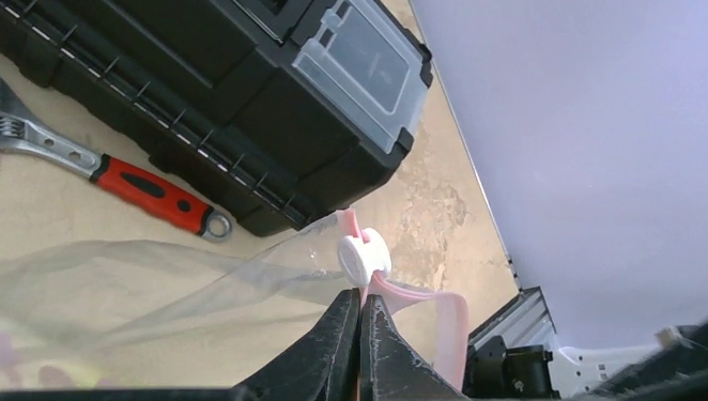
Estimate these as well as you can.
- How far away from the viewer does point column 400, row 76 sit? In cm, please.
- 42.5 centimetres
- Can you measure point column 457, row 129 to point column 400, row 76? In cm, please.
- 48.2 centimetres
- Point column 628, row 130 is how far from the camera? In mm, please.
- 729 millimetres
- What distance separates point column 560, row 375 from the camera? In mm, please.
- 534 millimetres
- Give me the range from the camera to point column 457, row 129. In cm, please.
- 88.1 centimetres
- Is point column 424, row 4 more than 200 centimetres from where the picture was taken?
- no
